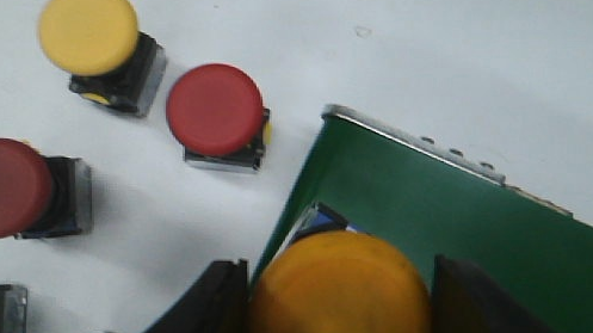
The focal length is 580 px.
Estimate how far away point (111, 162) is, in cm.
29.7
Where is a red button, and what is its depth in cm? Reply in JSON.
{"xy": [214, 109], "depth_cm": 23.1}
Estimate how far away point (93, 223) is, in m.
0.291
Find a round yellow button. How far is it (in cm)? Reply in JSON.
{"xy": [87, 24], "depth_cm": 23.2}
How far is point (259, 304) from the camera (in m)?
0.119
